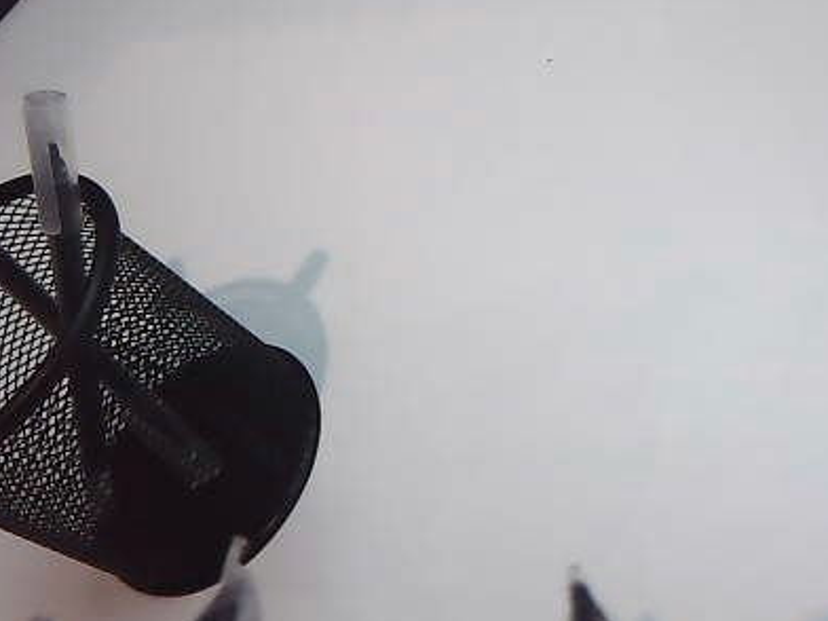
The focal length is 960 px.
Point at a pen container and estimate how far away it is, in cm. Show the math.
Location: (79, 486)
Edges: (29, 539), (133, 244)
Span in pixels = √((133 - 29)² + (539 - 244)²) = 313 px
True span ≈ 8.1 cm
Distance from the camera = focal length × true span / span in pixels = 960 × 8.1 / 313 = 24.8 cm
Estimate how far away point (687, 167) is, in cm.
29.9
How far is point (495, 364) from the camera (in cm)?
28.6
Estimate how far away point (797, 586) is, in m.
0.22
